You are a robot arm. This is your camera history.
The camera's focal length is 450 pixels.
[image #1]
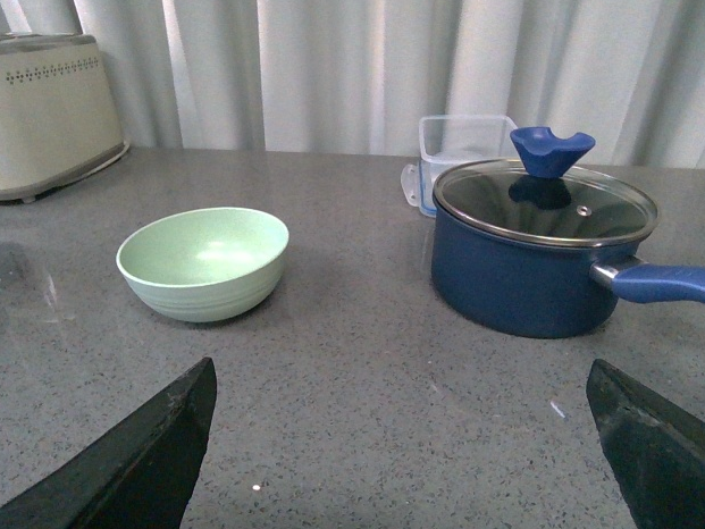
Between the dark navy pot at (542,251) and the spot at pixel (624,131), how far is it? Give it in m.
0.55
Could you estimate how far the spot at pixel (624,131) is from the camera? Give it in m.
0.71
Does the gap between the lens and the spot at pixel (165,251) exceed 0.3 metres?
Yes.
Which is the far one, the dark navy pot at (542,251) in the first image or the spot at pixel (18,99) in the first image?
spot at pixel (18,99) in the first image
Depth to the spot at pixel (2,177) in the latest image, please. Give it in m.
0.56
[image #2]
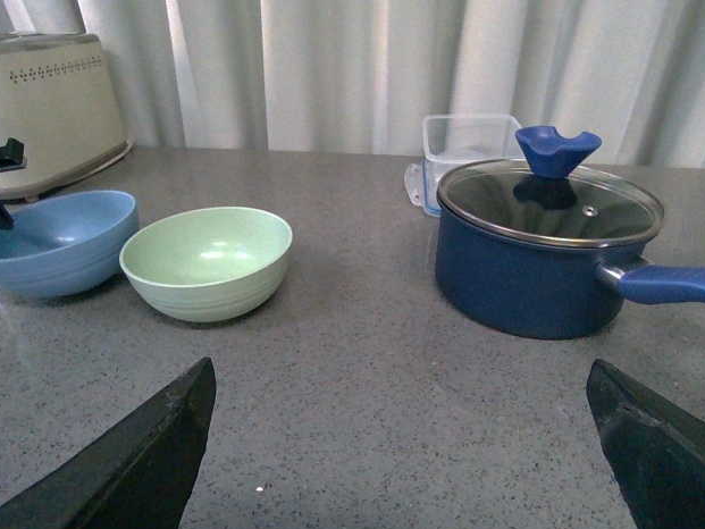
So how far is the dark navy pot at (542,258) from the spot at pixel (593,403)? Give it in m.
0.23
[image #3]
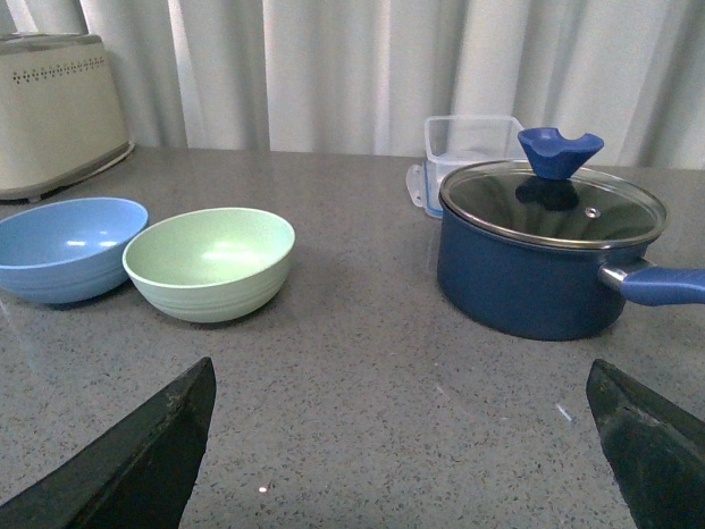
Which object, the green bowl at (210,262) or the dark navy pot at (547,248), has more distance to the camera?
green bowl
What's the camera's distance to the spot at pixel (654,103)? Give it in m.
0.69
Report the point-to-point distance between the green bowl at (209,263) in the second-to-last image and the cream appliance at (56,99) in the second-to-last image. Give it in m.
0.39
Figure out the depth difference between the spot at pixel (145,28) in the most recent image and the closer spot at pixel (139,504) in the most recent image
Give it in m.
0.66
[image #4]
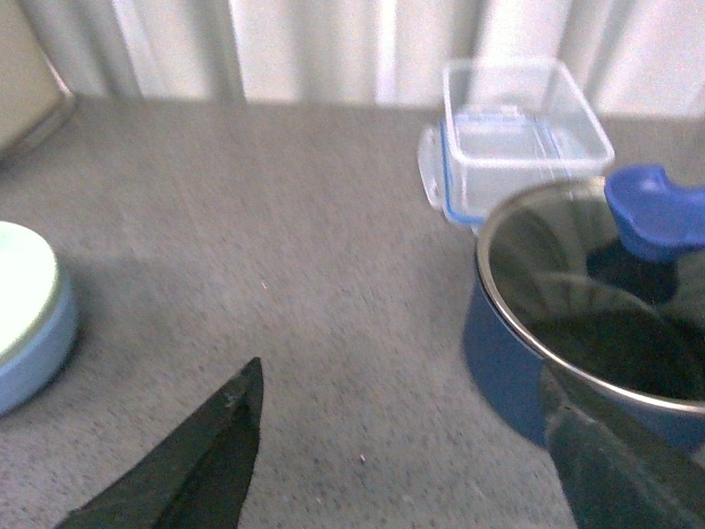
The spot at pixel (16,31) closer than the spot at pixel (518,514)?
No.
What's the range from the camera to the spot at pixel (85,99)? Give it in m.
0.65
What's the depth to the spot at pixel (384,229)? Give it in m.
0.50
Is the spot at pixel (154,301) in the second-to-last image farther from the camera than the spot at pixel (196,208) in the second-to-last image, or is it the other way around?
spot at pixel (196,208) in the second-to-last image
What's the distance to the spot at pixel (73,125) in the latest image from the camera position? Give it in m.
0.66
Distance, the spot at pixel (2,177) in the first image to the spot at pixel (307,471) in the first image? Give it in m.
0.56
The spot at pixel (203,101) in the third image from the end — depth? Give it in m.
0.75
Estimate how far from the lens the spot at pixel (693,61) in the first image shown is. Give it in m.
0.66
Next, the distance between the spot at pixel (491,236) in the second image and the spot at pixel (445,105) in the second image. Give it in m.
0.47
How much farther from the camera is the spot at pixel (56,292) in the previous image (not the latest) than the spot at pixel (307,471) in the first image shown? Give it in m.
0.11
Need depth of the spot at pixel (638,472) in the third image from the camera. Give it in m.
0.08
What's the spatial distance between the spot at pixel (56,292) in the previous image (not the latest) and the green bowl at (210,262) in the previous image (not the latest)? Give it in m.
0.12
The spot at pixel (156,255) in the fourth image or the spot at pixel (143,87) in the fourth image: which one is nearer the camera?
spot at pixel (156,255) in the fourth image
